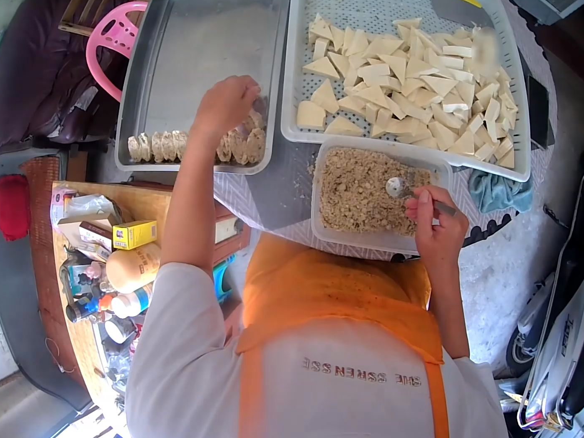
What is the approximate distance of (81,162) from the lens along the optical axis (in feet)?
3.352

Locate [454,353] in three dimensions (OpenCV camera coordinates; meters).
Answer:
(0.259, 0.203, 0.304)

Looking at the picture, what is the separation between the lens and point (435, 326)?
0.254 meters

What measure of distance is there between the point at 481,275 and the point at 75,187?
183.0 cm

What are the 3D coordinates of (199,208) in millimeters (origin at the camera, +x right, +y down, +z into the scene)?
(-121, -15, 325)

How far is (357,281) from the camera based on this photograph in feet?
1.250

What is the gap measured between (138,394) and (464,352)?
45.1cm

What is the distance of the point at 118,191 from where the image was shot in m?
0.655

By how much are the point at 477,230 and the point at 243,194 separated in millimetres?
446

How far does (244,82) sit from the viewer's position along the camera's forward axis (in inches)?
13.56

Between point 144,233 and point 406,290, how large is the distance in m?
0.607

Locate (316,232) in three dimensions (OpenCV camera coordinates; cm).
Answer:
(3.6, 1.9, 36.6)

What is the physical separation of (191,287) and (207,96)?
26.1cm

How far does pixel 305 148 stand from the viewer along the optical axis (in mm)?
426

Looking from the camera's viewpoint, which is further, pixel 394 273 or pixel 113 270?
pixel 113 270

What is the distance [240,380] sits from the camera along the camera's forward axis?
0.581 feet

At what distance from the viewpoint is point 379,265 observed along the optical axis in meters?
0.452

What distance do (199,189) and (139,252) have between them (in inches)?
14.30

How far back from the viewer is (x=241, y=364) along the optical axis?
194mm
